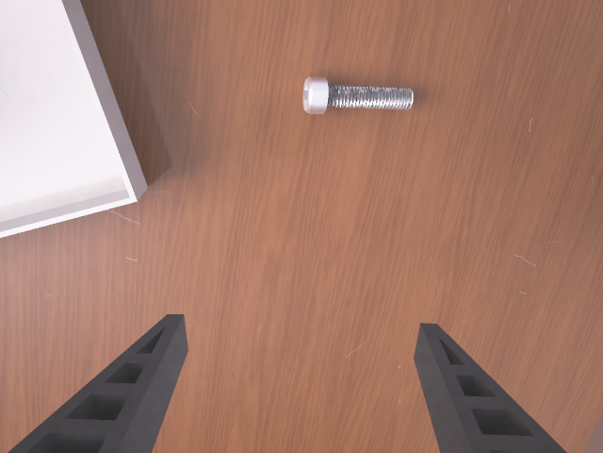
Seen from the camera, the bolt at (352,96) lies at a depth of 21.4 cm.
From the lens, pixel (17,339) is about 23.0 cm away.
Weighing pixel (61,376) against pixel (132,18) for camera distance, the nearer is pixel (132,18).
